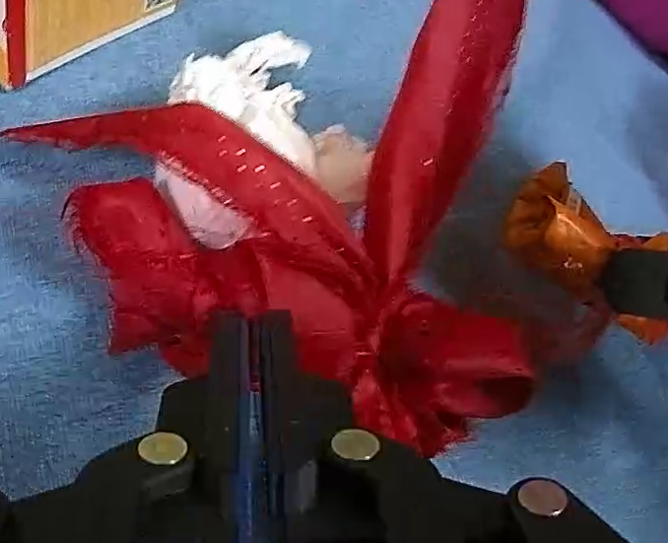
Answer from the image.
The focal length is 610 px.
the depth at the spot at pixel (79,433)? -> Estimated at 13.4 centimeters.
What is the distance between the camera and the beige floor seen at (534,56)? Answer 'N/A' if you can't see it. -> N/A
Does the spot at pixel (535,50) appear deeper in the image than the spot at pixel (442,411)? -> yep
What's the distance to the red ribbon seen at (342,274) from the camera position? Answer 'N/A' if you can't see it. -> Roughly 13.9 centimeters.
